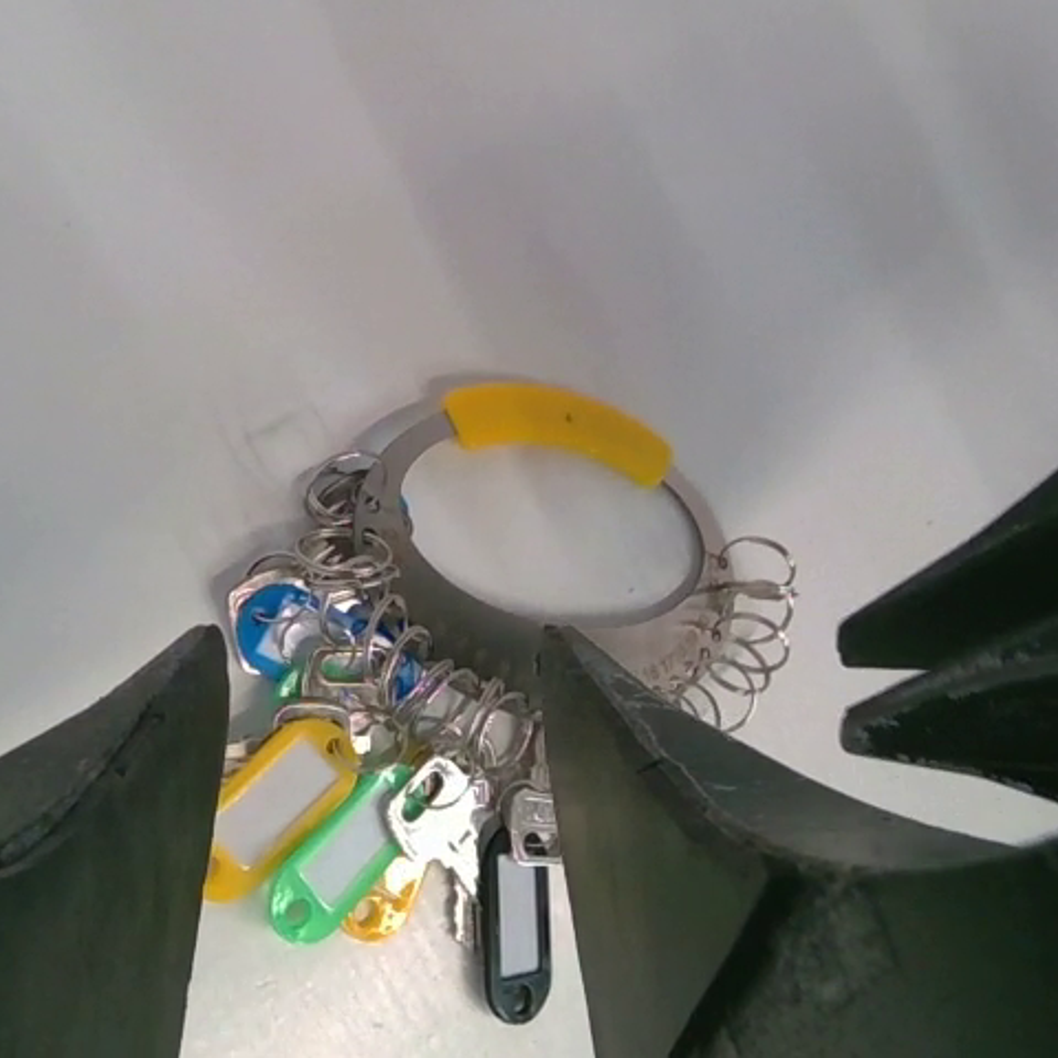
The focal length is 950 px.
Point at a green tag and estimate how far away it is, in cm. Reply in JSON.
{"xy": [344, 854], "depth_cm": 22.2}
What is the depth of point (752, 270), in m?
0.328
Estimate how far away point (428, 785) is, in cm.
23.7
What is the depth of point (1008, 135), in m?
0.420
